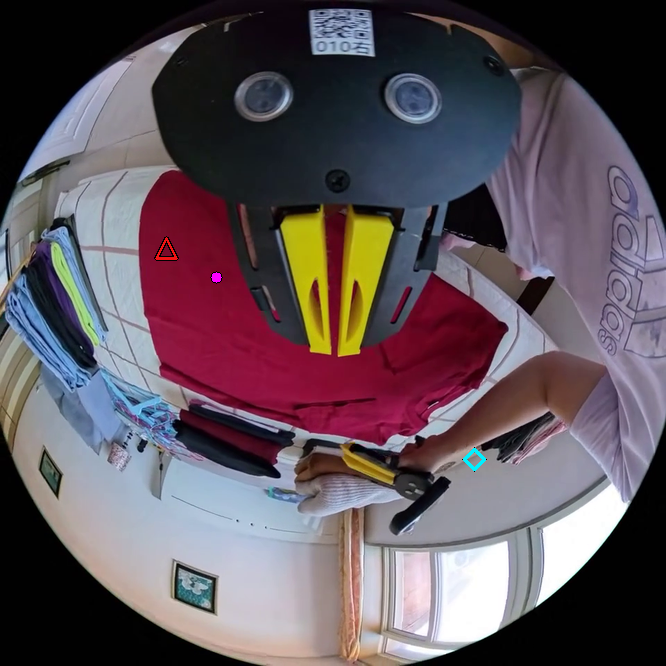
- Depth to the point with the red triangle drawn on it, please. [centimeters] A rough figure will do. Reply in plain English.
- About 24 centimetres from the camera.
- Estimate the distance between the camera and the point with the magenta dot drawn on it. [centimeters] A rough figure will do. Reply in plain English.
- 28 centimetres.
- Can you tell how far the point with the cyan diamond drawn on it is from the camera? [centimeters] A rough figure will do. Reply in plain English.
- Depth: 79 centimetres.
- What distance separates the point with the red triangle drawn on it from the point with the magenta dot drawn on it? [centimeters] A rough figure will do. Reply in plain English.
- Approximately 12 centimetres.
